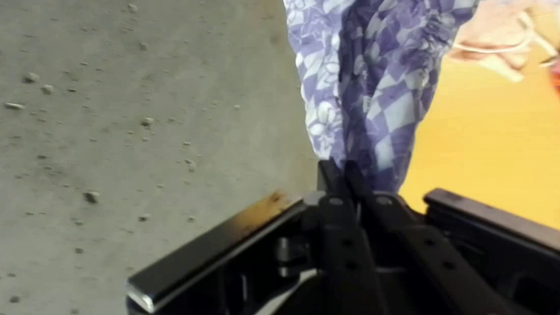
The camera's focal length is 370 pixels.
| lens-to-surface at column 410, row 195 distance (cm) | 96 |
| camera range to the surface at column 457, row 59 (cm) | 62 |
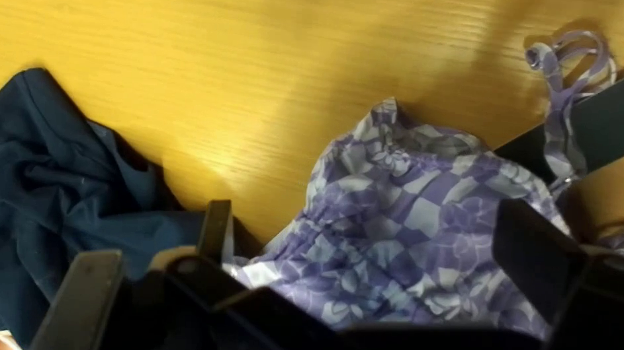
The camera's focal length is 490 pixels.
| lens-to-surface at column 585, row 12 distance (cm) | 22 |
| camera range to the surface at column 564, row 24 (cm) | 23 |
